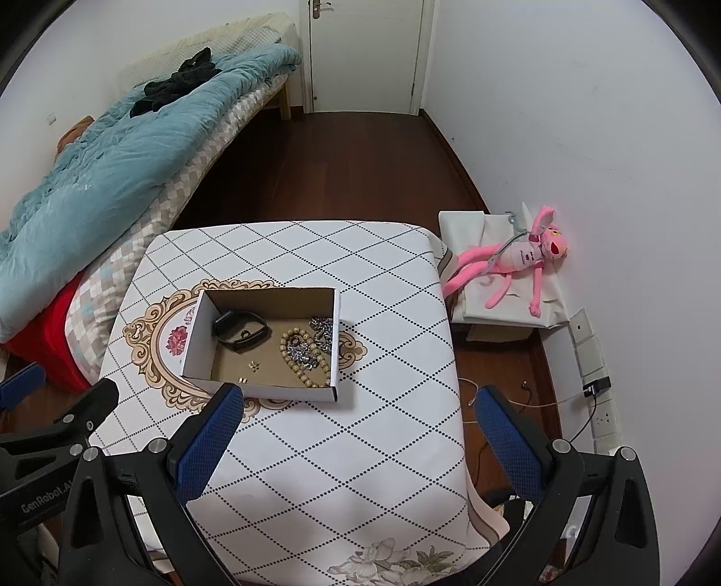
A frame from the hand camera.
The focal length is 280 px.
- Distance of the pink plush toy at pixel (518, 264) from the lens?
[a] 3.6 in
[b] 7.2 in
[c] 28.1 in
[d] 14.2 in
- [c] 28.1 in
- So which is further, the surface at (411, 336) or the surface at (526, 193)?
[a] the surface at (526, 193)
[b] the surface at (411, 336)
- [a] the surface at (526, 193)
- Looking at this photo, what's the depth of the surface at (365, 86)?
[a] 64.8 in
[b] 17.2 in
[c] 41.7 in
[d] 26.8 in
- [a] 64.8 in
- What's the distance to the surface at (335, 166) from the camera position?
[a] 94.5 in
[b] 54.2 in
[c] 31.0 in
- [b] 54.2 in
- The surface at (365, 86) and the pink plush toy at pixel (518, 264): distance?
[a] 137.6 in
[b] 256.9 in
[c] 73.7 in
- [c] 73.7 in
- Range to the surface at (207, 276)?
[a] 16.4 in
[b] 9.3 in
- [a] 16.4 in
- Depth to the surface at (236, 185), please.
[a] 13.5 in
[b] 26.0 in
[c] 7.0 in
[d] 50.2 in
- [d] 50.2 in
